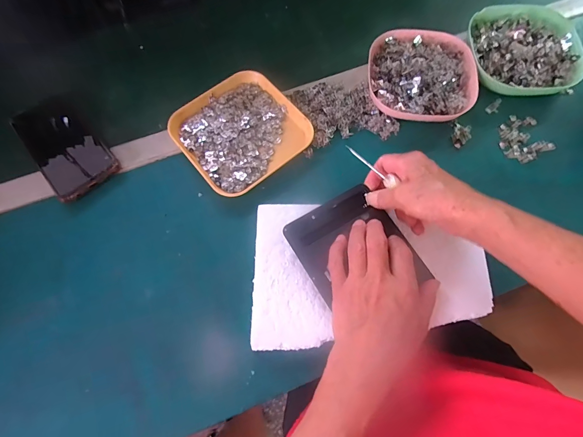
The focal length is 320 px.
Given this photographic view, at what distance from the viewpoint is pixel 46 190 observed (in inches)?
14.98

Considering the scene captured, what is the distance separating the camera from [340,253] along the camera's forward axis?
31.4 centimetres

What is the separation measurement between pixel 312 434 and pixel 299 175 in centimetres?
27.1

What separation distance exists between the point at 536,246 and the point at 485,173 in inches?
6.86

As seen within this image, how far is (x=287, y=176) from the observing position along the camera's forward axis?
1.318 ft

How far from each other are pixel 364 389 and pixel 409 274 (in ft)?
0.342

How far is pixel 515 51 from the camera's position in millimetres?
420

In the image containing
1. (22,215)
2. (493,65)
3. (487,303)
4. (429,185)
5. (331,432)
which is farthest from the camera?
(493,65)

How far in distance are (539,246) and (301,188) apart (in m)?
0.246

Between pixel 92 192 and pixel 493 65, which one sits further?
pixel 493 65

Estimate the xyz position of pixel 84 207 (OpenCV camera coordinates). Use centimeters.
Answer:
(-24.4, -1.3, 38.0)

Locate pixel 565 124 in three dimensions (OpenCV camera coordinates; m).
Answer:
(0.354, -0.122, 0.417)

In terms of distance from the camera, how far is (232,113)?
1.364ft

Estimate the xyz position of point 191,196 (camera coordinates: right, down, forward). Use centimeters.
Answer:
(-12.1, -2.7, 38.9)

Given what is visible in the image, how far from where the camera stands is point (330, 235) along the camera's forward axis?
0.340 meters

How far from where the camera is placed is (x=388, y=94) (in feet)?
1.324

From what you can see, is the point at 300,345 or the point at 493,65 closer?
the point at 300,345

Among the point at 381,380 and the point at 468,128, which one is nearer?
the point at 381,380

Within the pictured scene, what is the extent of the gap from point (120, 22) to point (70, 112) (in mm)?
159

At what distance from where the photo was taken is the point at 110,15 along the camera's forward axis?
46.3 cm

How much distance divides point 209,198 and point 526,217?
1.033ft

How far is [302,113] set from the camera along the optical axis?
40.9 cm

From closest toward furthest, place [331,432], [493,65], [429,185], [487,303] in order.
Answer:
[331,432] < [429,185] < [487,303] < [493,65]
